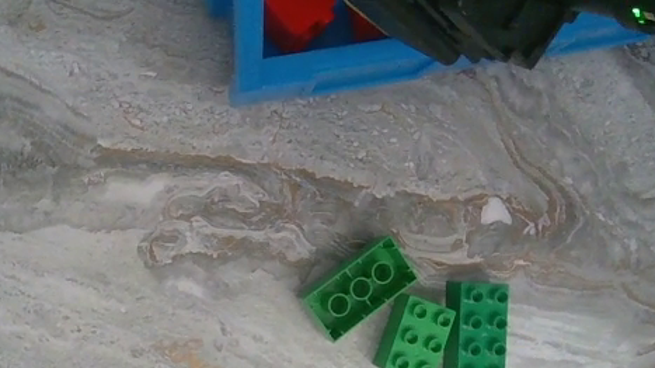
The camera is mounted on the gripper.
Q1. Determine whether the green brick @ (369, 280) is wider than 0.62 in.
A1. yes

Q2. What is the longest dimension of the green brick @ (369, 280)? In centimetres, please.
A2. 6.2 cm

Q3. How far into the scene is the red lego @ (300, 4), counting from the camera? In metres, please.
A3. 0.298 m

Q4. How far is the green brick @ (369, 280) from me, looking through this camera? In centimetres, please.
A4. 32.1 cm

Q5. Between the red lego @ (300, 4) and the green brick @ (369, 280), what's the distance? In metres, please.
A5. 0.158 m

